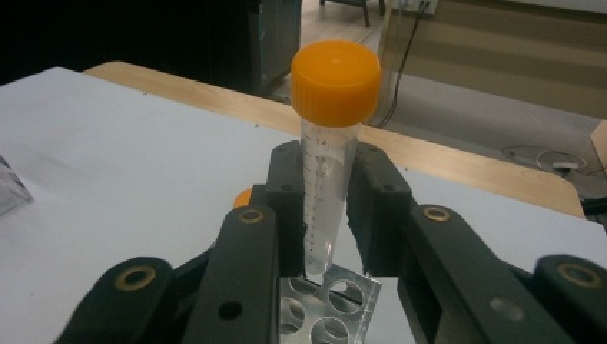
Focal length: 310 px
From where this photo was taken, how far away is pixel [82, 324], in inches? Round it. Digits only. 2
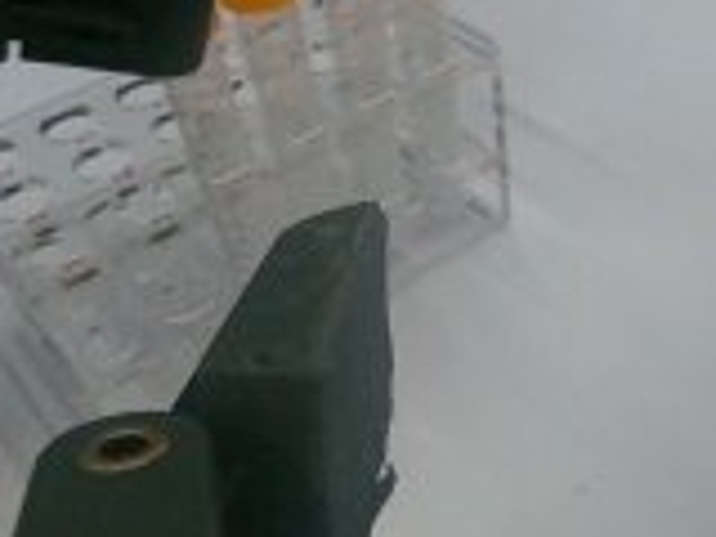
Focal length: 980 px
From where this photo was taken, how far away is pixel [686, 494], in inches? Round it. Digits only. 10
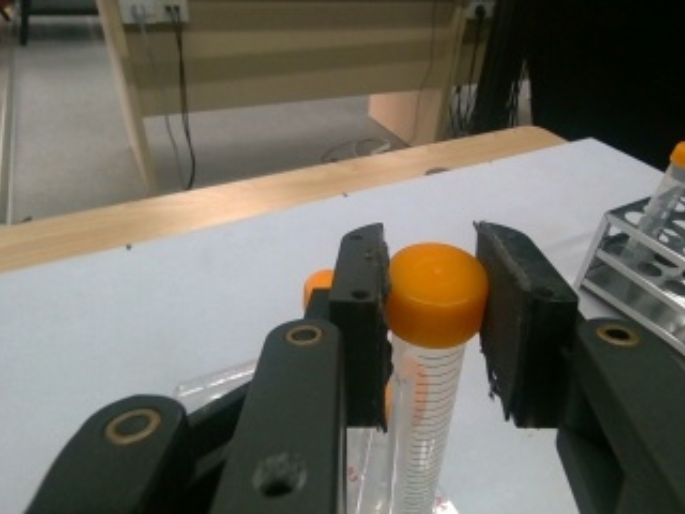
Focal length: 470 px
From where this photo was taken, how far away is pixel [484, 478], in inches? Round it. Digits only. 9
